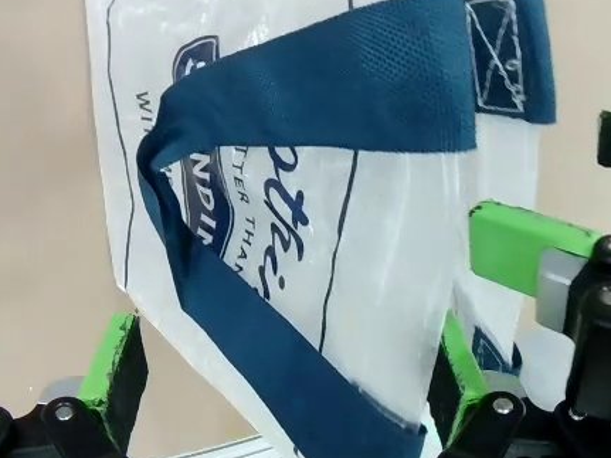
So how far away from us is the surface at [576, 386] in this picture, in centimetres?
Around 9 centimetres.
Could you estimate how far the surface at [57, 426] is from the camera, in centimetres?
The surface at [57, 426] sits about 9 centimetres away.
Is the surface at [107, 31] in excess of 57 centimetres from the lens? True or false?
False
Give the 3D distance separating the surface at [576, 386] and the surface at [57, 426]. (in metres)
They're about 0.10 metres apart.
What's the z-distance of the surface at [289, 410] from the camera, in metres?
That's 0.19 metres.
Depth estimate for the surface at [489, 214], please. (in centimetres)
About 12 centimetres from the camera.
